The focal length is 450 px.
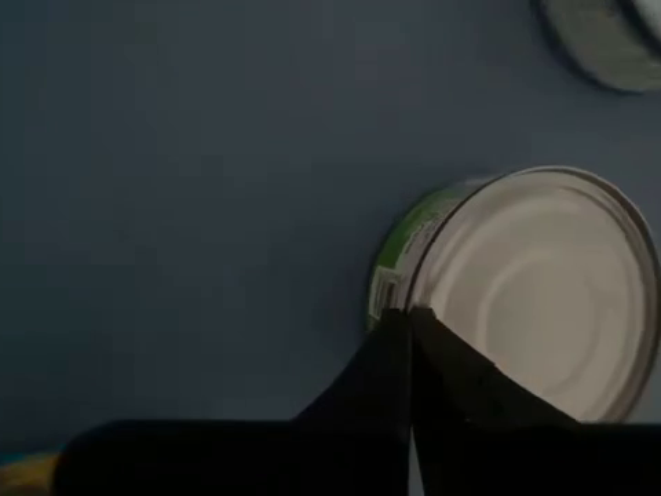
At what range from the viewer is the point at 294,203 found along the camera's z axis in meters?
0.129

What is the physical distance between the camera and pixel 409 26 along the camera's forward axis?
13.4 cm

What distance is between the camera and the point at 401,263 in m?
0.120

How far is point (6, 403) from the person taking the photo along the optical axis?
0.115m

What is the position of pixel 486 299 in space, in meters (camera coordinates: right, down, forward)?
(0.045, 0.015, 0.126)

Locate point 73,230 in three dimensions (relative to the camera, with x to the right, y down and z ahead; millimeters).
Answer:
(-65, -4, 116)

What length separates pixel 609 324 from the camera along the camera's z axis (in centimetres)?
13.9

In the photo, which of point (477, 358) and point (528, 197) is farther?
point (528, 197)

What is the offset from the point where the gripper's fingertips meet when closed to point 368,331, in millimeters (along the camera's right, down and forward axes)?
(-6, 6, 28)

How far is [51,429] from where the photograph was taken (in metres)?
0.118

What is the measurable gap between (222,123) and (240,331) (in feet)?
0.189

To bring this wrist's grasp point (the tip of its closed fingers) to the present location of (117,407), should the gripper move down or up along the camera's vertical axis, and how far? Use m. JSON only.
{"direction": "down", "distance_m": 0.023}

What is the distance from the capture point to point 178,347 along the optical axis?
0.407 feet

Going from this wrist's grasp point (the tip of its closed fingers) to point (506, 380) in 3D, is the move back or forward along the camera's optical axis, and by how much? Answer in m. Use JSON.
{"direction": "back", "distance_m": 0.041}

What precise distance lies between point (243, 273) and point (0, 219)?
59 mm

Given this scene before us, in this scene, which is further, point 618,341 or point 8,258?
point 618,341

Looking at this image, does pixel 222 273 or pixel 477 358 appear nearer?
pixel 477 358

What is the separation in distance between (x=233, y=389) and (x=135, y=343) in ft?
0.095

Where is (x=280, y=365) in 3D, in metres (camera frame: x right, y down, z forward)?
(-0.014, 0.034, 0.131)

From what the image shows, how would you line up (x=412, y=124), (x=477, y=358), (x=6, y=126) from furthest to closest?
(x=412, y=124), (x=6, y=126), (x=477, y=358)

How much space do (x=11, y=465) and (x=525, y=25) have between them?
0.190 meters

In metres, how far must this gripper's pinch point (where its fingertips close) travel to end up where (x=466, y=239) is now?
0.031

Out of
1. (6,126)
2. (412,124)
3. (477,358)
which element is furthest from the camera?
(412,124)

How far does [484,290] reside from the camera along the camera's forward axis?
0.125 metres

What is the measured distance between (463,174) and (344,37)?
5.5cm

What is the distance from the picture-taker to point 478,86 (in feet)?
0.461

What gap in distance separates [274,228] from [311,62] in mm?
48
